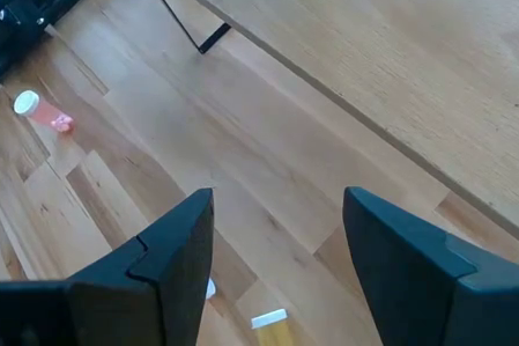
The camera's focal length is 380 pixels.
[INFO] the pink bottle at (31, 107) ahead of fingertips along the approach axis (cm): 27.3
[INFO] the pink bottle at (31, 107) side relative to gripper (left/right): left
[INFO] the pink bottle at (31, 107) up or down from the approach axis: down
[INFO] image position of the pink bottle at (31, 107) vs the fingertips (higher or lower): higher
